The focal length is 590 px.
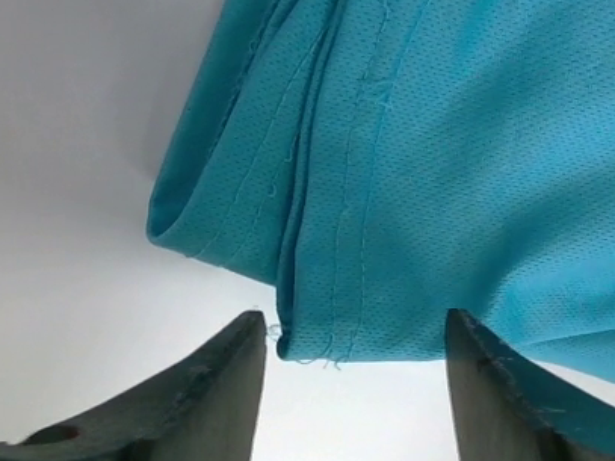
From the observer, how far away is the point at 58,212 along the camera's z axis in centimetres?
15.0

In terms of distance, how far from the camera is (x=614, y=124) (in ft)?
0.482

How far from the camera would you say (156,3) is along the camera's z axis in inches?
5.04

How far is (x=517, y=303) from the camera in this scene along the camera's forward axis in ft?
0.554

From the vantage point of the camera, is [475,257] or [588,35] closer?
[588,35]

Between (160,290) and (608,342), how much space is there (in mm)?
152

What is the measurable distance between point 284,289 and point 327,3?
66 millimetres

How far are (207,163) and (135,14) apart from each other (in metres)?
0.034

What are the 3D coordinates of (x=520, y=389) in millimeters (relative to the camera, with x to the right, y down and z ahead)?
(34, 25, 90)

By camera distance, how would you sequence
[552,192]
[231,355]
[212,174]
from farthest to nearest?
1. [552,192]
2. [212,174]
3. [231,355]

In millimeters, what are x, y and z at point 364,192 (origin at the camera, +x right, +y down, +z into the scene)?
(14, -9, 147)

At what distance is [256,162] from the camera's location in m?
0.137

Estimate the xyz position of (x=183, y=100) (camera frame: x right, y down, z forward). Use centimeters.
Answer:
(-2.8, -3.0, 13.9)

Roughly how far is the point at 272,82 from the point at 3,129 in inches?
2.40

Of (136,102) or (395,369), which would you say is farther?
(395,369)

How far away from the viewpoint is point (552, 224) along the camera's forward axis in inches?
6.24

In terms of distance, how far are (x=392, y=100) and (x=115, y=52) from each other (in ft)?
0.202

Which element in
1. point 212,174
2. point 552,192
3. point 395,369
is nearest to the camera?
point 212,174

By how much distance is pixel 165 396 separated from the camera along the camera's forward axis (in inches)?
3.67

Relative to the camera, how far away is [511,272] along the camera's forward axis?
0.524 ft

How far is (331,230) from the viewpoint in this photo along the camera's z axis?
14.7 cm

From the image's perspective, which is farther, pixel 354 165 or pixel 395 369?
pixel 395 369

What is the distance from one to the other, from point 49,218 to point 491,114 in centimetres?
11.2
